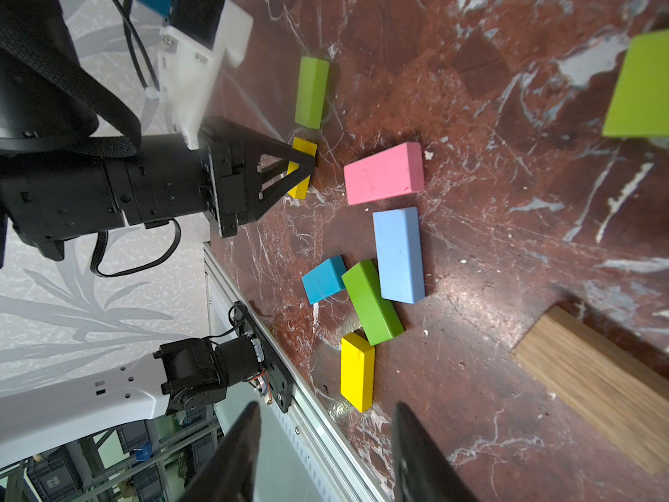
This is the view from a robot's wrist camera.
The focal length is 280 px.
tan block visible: True.
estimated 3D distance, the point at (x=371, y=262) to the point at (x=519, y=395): 12.2cm.
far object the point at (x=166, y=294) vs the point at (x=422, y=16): The point at (x=166, y=294).
